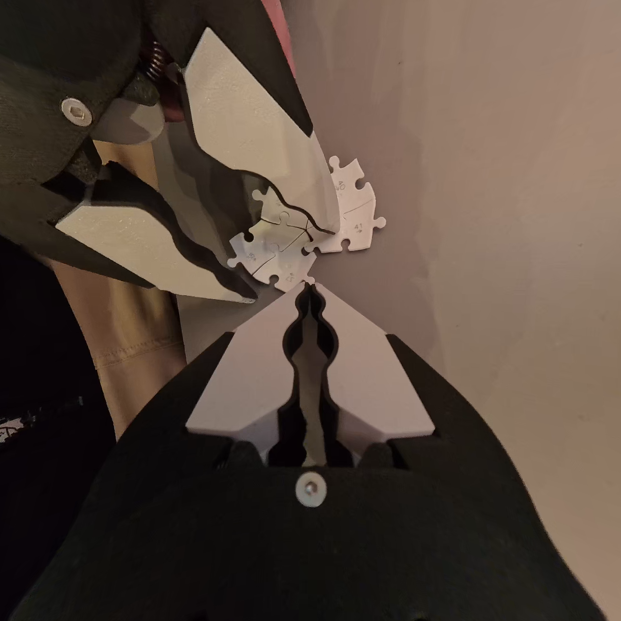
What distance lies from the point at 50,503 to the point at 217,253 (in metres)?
0.189

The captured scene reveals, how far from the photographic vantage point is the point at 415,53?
136 mm

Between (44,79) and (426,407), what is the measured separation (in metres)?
0.123

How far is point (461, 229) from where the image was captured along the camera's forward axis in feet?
0.434

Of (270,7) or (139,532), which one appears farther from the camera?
(270,7)

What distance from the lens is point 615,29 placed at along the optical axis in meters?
0.113

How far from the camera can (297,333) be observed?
105 millimetres

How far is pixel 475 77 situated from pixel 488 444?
0.166 m

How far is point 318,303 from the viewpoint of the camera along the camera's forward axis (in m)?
0.121

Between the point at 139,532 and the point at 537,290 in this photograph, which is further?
the point at 537,290

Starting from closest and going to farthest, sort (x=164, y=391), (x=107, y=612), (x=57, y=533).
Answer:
(x=107, y=612), (x=164, y=391), (x=57, y=533)

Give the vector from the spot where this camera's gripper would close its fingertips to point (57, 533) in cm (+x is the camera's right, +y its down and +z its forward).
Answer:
(-16.2, 15.8, 1.4)

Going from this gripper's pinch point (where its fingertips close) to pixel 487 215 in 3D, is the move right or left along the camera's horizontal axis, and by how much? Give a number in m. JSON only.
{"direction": "right", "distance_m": 0.087}

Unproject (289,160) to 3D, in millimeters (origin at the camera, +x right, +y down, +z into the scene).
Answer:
(-8, -56, 98)

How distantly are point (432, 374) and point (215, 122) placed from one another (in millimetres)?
103

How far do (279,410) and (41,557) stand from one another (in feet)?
0.714

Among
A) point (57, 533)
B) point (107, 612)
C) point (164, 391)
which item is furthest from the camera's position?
point (57, 533)

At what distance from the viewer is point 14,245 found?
0.197m

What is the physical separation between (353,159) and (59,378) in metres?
0.240

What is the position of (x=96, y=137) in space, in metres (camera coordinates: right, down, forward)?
(-0.071, -0.058, 0.087)

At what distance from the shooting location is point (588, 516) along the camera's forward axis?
0.120 metres

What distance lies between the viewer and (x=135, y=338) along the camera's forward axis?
21.4 centimetres

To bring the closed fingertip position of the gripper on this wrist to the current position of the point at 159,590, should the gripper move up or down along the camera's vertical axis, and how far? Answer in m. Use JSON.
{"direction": "down", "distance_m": 0.056}

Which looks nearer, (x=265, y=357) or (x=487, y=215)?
(x=265, y=357)

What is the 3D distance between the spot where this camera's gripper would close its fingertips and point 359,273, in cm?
2.8

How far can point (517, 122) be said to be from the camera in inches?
4.89

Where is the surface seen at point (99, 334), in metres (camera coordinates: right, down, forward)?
(-0.167, 0.019, 0.206)
